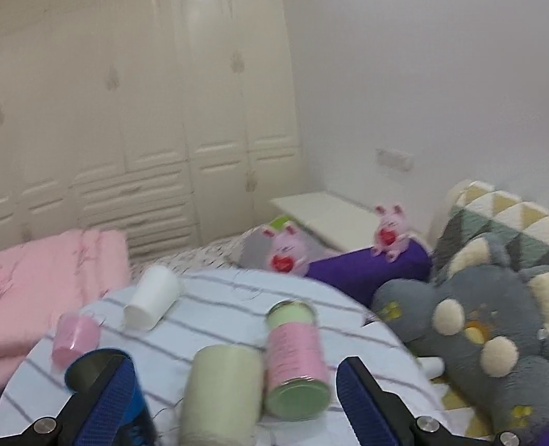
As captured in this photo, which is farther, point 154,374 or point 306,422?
point 154,374

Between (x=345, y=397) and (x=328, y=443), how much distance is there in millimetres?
210

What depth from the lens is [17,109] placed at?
4.703 feet

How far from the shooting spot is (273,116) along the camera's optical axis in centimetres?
212.0

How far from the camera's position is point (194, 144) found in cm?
197.9

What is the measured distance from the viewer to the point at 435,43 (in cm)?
99.1

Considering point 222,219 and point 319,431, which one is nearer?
point 319,431

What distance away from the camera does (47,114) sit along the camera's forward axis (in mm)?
1539

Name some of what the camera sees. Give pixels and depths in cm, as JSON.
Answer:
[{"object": "green cup", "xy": [222, 405], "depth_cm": 23.6}, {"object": "blue cup", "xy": [137, 433], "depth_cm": 21.3}]

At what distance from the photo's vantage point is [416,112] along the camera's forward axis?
1208 mm

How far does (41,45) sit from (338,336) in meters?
2.210

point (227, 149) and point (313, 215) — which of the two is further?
point (227, 149)

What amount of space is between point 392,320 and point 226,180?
1.582 meters

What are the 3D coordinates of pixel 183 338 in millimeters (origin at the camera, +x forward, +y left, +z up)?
(411, 127, -159)

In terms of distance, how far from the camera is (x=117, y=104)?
171.1cm

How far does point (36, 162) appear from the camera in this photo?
158.8cm

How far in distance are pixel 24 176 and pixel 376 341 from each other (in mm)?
2134

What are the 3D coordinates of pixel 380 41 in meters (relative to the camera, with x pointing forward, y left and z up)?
(1.260, -0.509, 0.858)
